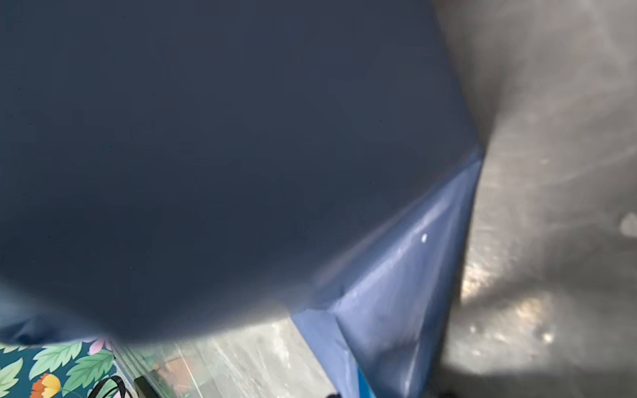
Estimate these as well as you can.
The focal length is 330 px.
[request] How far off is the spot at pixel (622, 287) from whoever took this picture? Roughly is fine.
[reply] ~5 cm.
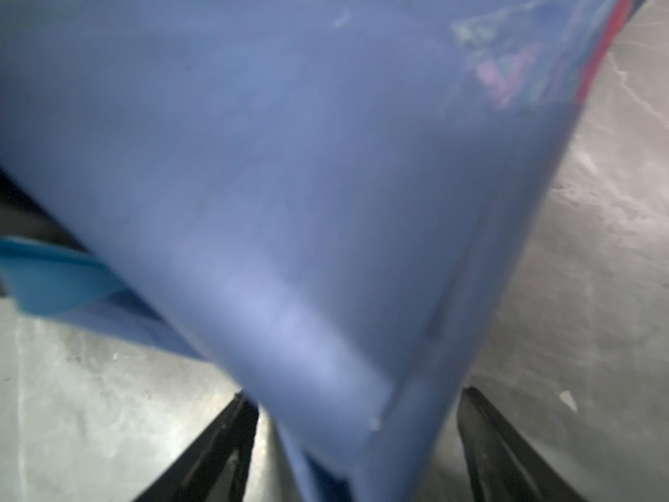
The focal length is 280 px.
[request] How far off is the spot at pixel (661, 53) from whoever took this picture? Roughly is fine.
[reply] ~12 cm.
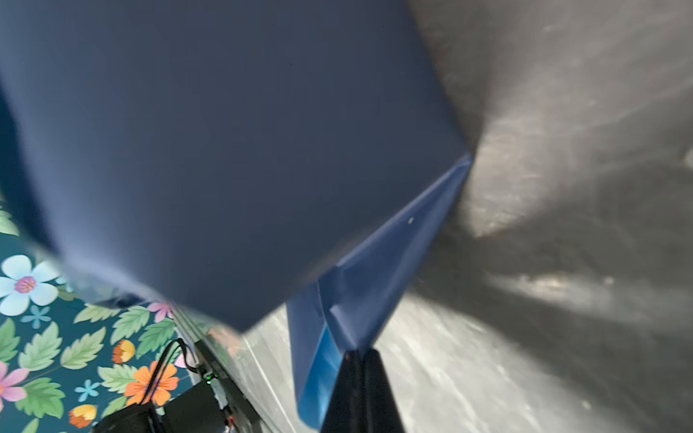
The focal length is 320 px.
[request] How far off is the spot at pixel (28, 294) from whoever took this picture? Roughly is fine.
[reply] ~56 cm.
